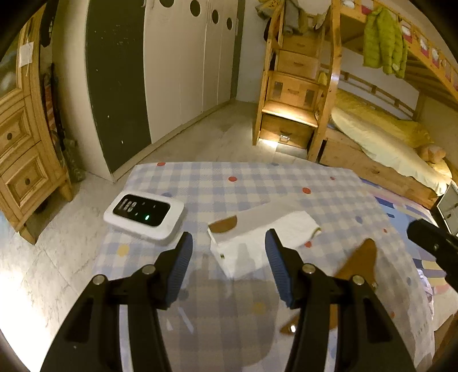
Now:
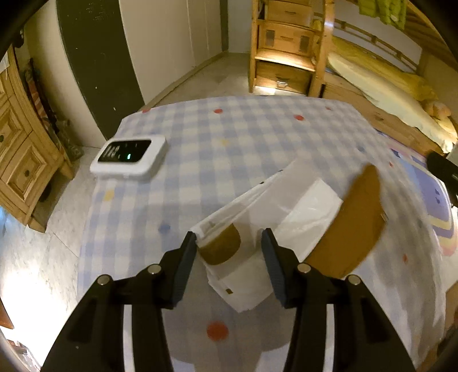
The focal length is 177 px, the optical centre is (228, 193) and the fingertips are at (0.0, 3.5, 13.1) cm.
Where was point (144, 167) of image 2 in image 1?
[163, 234]
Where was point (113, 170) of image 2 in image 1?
[129, 228]
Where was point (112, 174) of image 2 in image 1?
[128, 231]
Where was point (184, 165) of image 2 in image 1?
[199, 235]
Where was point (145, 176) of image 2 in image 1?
[163, 241]
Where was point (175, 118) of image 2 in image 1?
[190, 180]
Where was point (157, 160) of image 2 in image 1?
[175, 228]
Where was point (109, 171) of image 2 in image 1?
[124, 227]
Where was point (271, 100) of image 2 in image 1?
[281, 170]
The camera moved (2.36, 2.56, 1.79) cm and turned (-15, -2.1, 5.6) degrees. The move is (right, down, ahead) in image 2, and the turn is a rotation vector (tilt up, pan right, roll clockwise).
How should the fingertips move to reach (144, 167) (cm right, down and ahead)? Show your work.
Match in image 1: (163, 234)
Lens distortion: too large to triangulate
Depth by eye ~ 15.2 cm
Right of the camera ~ -7.9 cm
Down from the camera ~ -2.5 cm
From the fingertips = (right, down, depth) - fingertips = (-7.9, -2.5, 15.2) - (0.0, 3.5, 13.1) = (-7.9, -6.0, 2.1) cm
If I closed now, would that point be between the fingertips? no
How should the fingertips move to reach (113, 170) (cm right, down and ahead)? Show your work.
Match in image 1: (129, 228)
Lens distortion: too large to triangulate
Depth by eye ~ 15.4 cm
Right of the camera ~ -11.9 cm
Down from the camera ~ -2.4 cm
From the fingertips = (right, down, depth) - fingertips = (-11.9, -2.4, 15.4) - (0.0, 3.5, 13.1) = (-11.9, -5.9, 2.3) cm
If I closed now, would that point be between the fingertips? no
